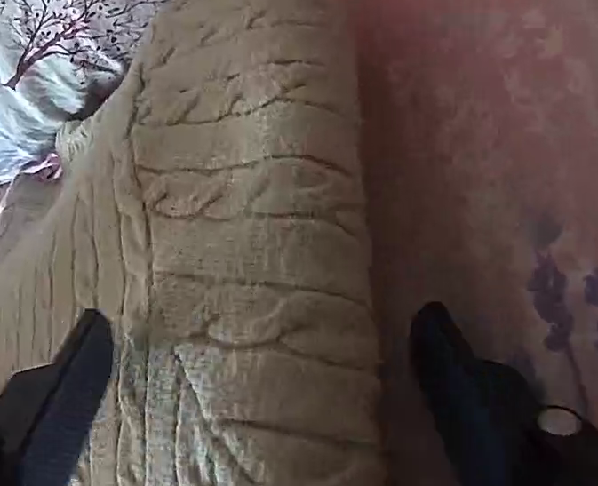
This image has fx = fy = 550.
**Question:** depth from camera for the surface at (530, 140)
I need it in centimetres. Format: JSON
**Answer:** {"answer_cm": 11.2}

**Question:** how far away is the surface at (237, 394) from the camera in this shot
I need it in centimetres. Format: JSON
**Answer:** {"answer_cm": 10.0}

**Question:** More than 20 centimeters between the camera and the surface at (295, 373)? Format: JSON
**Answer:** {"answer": false}

